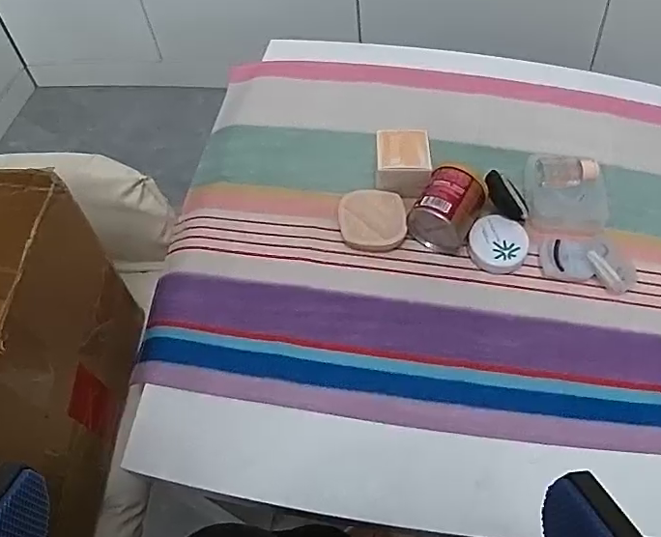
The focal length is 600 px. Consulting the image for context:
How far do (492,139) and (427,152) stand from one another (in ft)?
0.345

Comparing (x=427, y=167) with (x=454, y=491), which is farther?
(x=427, y=167)

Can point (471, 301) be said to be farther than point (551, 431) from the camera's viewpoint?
Yes

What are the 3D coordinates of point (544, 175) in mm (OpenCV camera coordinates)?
(198, -87, 521)

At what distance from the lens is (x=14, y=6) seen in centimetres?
118.7

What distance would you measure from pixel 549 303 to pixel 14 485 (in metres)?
0.482

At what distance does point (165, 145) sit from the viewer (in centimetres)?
126.2

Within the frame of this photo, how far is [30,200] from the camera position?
42.8cm

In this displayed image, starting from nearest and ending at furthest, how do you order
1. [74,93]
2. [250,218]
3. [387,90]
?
[250,218]
[387,90]
[74,93]

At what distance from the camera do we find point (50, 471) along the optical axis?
39.2 centimetres

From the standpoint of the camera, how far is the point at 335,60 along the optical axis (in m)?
0.686

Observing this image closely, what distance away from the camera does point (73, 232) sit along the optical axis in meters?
0.417

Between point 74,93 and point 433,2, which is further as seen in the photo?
point 74,93

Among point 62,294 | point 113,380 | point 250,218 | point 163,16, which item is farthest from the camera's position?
point 163,16

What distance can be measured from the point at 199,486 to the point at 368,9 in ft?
3.073

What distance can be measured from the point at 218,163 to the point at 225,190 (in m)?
0.041

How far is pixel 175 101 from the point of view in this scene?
133.2 centimetres

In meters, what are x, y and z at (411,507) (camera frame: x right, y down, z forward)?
(0.063, 0.180, 0.422)

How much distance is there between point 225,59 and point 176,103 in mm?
169

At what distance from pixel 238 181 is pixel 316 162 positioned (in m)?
0.082

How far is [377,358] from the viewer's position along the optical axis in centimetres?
48.6

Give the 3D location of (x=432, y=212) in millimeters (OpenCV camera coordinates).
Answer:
(86, -47, 497)

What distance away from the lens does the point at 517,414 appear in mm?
452
